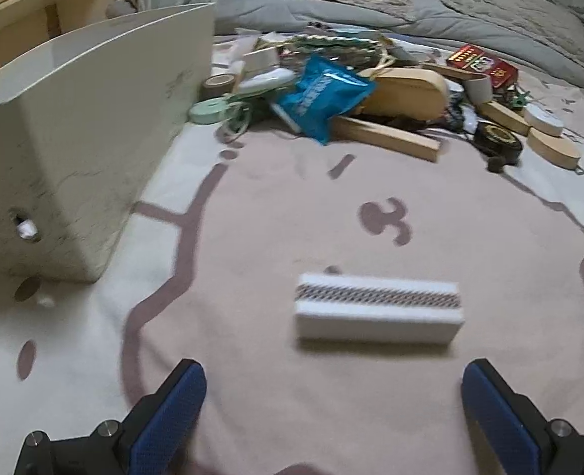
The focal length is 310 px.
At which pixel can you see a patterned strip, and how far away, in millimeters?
(378, 296), 112 millimeters

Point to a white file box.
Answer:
[59,152]

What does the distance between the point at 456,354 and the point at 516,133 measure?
29.3 cm

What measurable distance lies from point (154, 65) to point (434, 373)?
9.93 inches

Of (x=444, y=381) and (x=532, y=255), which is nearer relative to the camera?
(x=444, y=381)

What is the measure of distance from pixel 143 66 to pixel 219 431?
0.21 metres

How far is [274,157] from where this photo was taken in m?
0.22

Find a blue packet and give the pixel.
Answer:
[325,96]

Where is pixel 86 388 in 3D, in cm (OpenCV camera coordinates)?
(-9.6, 6.2, 10.4)

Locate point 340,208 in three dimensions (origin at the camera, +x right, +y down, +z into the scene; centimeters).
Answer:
(2.7, -1.7, 17.4)

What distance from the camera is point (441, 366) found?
0.11m

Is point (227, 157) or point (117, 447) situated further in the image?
point (227, 157)

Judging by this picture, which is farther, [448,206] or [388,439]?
[448,206]

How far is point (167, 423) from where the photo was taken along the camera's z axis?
76 mm

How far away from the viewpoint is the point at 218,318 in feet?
0.42

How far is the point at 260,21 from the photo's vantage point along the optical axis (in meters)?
0.62

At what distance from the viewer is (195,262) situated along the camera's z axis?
151 millimetres

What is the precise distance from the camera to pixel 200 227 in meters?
0.17

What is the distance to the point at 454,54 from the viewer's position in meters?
0.33

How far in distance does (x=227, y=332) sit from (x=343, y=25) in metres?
0.78
